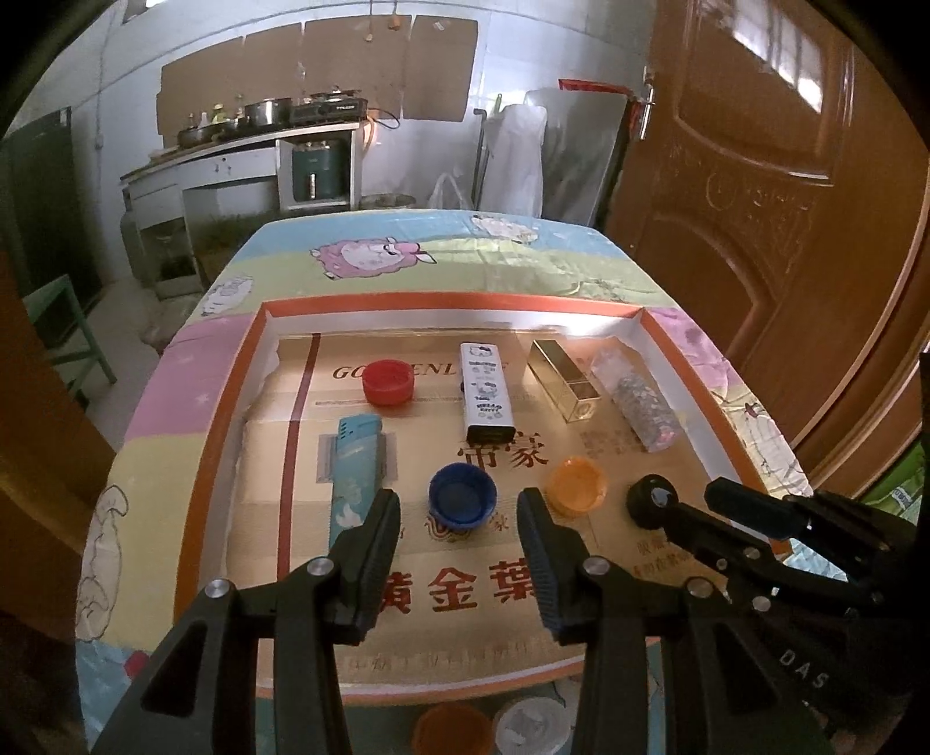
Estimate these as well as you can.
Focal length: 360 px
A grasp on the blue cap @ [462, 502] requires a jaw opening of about 3.1 centimetres.
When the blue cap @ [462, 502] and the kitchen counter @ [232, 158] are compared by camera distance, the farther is the kitchen counter.
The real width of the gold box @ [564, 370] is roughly 2.5 centimetres.
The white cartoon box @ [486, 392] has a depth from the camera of 19.6 centimetres.
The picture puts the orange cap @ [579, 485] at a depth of 16.6 centimetres.
